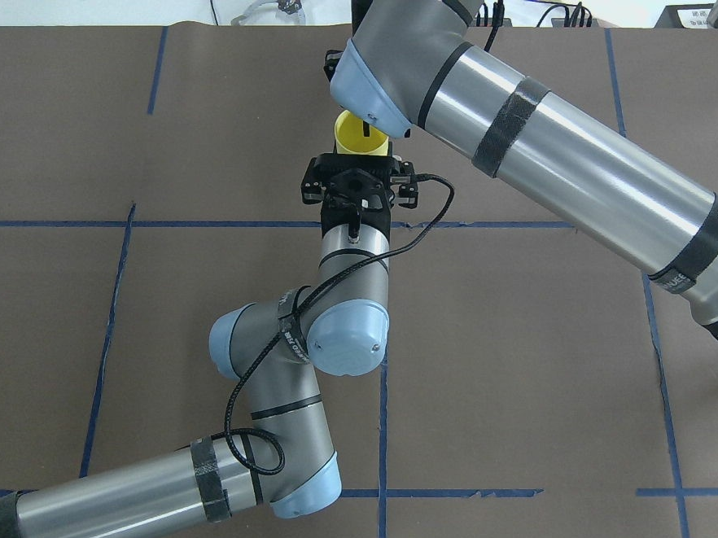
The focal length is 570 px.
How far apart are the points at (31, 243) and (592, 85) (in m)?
0.961
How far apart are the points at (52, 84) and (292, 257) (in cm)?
54.3
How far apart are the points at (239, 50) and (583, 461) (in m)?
0.887
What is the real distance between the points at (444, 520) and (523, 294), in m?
0.341
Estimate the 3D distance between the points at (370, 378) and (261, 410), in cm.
25.6
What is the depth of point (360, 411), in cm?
79.3
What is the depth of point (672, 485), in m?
0.764
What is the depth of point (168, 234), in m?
0.889
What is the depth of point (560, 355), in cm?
82.5
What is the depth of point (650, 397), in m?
0.803
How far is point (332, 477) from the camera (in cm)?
58.3
